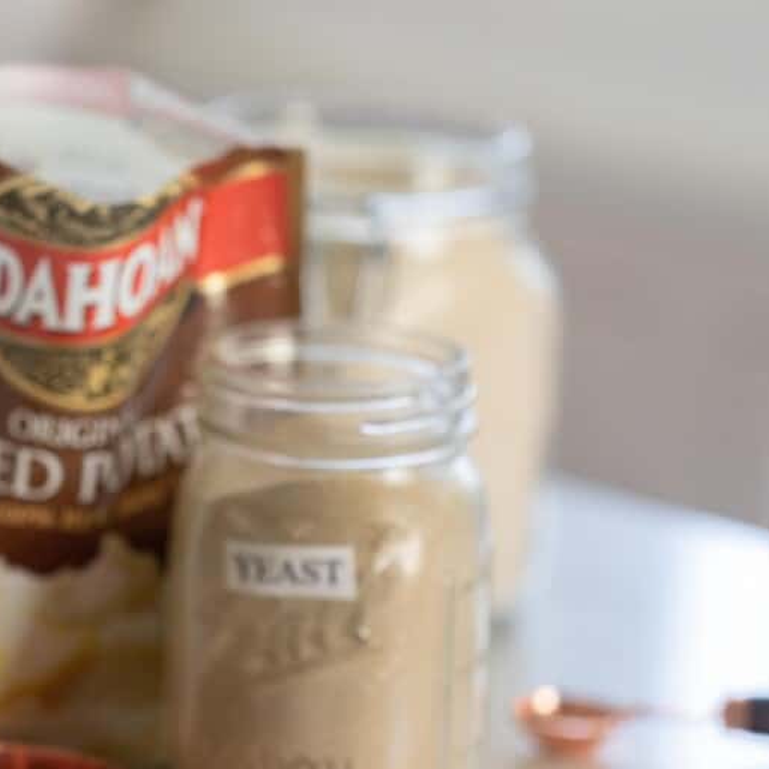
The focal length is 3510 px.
I want to know how far the glass mason jar at (439, 271) is from the bag of instant potatoes at (72, 356). (in centimetres) Roughly is fine. Digits only.
18
How far is the bag of instant potatoes at (72, 356) from where the picture was taken, in centimetres? Roughly is fine. Digits only.
95
How long is the glass mason jar at (439, 271) from one end to the other, in centimetres? Roughly is fine. Digits only.
16
